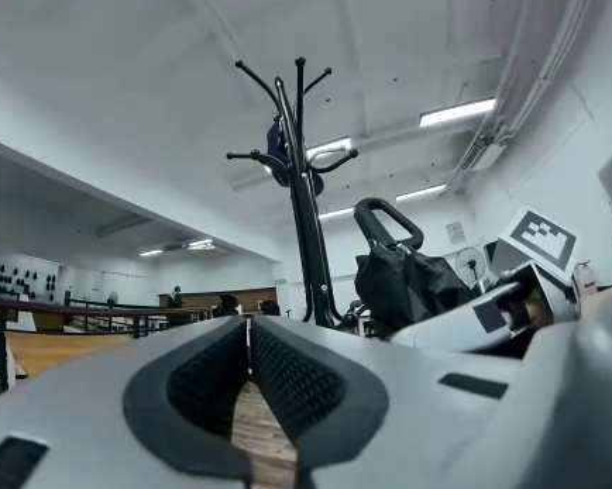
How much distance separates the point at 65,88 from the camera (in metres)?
0.918

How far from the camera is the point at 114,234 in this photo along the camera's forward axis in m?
4.893

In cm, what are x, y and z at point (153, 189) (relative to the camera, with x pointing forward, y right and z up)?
(220.8, -194.5, 67.8)

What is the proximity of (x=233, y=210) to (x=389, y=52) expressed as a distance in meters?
4.008

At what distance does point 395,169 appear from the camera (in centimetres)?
493.6

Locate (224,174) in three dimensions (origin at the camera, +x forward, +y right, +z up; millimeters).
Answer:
(4009, -1643, 1457)

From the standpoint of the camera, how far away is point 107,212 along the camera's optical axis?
13.090 ft

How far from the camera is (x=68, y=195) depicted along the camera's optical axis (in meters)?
2.934

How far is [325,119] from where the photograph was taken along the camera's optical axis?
3.248 metres

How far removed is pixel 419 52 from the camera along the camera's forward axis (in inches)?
91.35

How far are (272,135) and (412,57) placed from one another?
3387 mm

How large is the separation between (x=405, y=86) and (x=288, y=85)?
192.2cm

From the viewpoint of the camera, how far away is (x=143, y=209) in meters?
2.031

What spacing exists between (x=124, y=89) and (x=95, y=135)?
3.395 feet

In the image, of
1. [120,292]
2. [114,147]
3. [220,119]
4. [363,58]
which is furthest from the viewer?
[120,292]

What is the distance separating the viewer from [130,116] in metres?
1.883

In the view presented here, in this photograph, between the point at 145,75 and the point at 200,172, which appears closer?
the point at 145,75

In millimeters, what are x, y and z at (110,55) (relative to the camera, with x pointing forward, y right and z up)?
(1213, -2192, 2243)

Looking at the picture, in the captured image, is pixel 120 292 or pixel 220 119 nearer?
pixel 220 119

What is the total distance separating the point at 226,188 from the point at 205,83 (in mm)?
2340

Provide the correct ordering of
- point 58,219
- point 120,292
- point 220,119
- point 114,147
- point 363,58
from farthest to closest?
point 120,292 → point 58,219 → point 220,119 → point 363,58 → point 114,147

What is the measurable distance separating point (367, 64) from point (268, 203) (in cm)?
377.2

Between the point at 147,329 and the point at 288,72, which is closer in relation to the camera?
the point at 288,72
